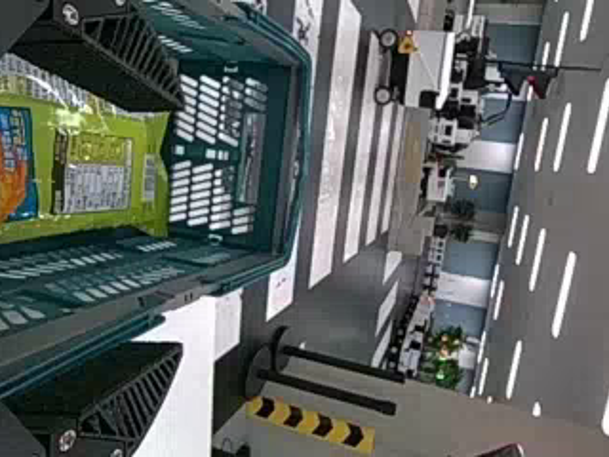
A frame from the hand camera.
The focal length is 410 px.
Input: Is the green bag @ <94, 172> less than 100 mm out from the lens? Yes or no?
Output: No
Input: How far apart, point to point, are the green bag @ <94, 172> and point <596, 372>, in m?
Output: 5.112 m
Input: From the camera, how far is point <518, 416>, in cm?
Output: 264.4 cm
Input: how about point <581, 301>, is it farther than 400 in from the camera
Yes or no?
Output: No
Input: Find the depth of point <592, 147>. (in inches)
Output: 210.0 in
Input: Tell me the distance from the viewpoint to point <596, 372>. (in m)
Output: 4.016 m
